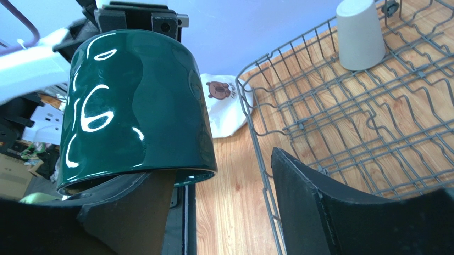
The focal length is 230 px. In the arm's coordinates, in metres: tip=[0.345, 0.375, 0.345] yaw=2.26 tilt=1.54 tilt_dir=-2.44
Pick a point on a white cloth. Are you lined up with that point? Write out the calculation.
White cloth: at (223, 103)
Where the gripper would land if lowered straight down: (223, 152)
Error right in the picture: about -0.137 m
Error up in the picture: about 0.315 m
Picture right, in the arm's axes = (cos(yaw), sin(yaw)) = (cos(2.26), sin(2.26)) = (-0.636, 0.772)
Picture up, in the arm's axes = (-sin(yaw), cos(yaw)) = (-0.772, -0.636)
Move = error right * picture right + error up * picture up = -0.137 * (-0.636, 0.772) + 0.315 * (-0.772, -0.636) = (-0.156, -0.306) m
New position = tip + move = (0.345, 0.375) + (-0.156, -0.306) = (0.189, 0.069) m
Length of the move = sqrt((-0.156)^2 + (-0.306)^2) = 0.343 m
Lined up (within 0.02 m)? 0.343 >= 0.02, so no
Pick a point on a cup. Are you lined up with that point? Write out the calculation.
Cup: at (361, 34)
Where the gripper would land if lowered straight down: (223, 152)
Error right in the picture: about 0.178 m
Error up in the picture: about 0.318 m
Picture right, in the arm's axes = (cos(yaw), sin(yaw)) = (cos(2.26), sin(2.26)) = (-0.636, 0.772)
Picture up, in the arm's axes = (-sin(yaw), cos(yaw)) = (-0.772, -0.636)
Move = error right * picture right + error up * picture up = 0.178 * (-0.636, 0.772) + 0.318 * (-0.772, -0.636) = (-0.359, -0.065) m
New position = tip + move = (0.345, 0.375) + (-0.359, -0.065) = (-0.014, 0.310) m
Length of the move = sqrt((-0.359)^2 + (-0.065)^2) = 0.365 m
Lined up (within 0.02 m)? 0.365 >= 0.02, so no
